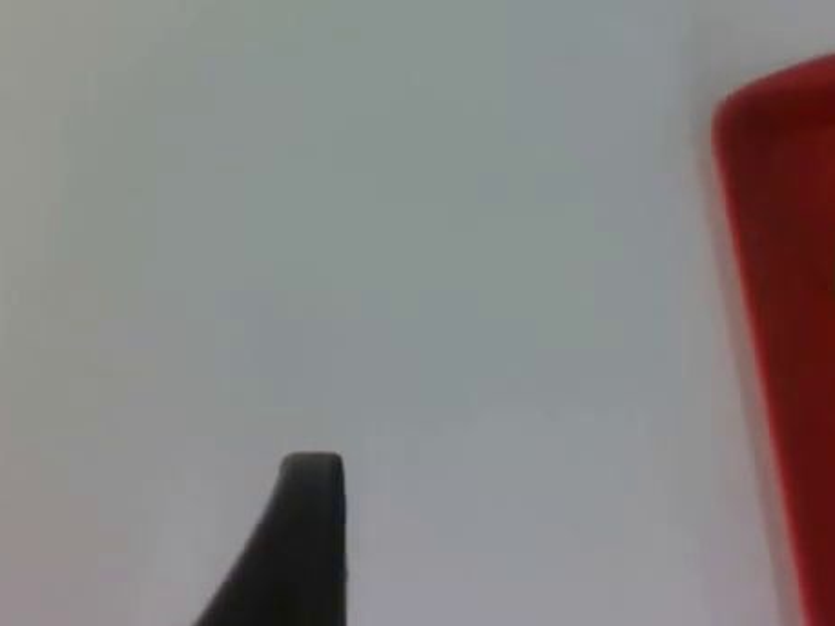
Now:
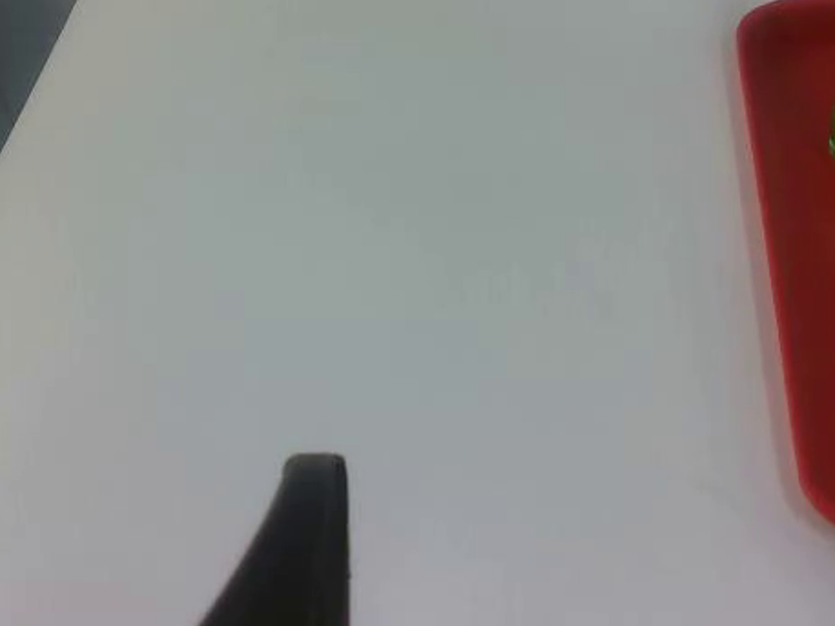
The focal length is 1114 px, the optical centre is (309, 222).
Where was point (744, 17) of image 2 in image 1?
[722, 103]
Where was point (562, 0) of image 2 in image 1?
[499, 82]
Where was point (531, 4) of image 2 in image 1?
[461, 90]
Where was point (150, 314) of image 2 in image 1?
[7, 607]
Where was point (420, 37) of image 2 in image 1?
[328, 148]
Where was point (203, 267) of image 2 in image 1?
[72, 526]
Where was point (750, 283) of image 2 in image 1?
[754, 503]
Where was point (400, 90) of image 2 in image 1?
[307, 231]
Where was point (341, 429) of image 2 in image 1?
out of view
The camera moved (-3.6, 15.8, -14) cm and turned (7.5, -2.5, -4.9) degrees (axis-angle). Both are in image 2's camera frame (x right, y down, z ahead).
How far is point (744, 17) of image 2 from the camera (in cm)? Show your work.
In image 1: (722, 103)
Lens distortion: small
With the camera's turn undone = (722, 103) rotated by (-7.5, 2.5, 4.9) degrees = (779, 287)
Disparity in y = 287 - 17 = 270 px
Pixels from centre = 287 - 222 = 65 px
Depth = (focal length * move down - pixels from centre * move ahead) / disparity = (1114 * 15.8 - 65 * (-14)) / 270 = (17601.2 - (-910)) / 270 = 18511.2 / 270 = 68.6 cm
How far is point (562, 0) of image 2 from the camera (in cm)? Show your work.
In image 1: (499, 82)
Lens distortion: small
With the camera's turn undone = (499, 82) rotated by (-7.5, 2.5, 4.9) degrees = (553, 247)
Disparity in y = 247 - 0 = 247 px
Pixels from centre = 247 - 222 = 25 px
Depth = (focal length * move down - pixels from centre * move ahead) / disparity = (1114 * 15.8 - 25 * (-14)) / 247 = (17601.2 - (-350)) / 247 = 17951.2 / 247 = 72.7 cm
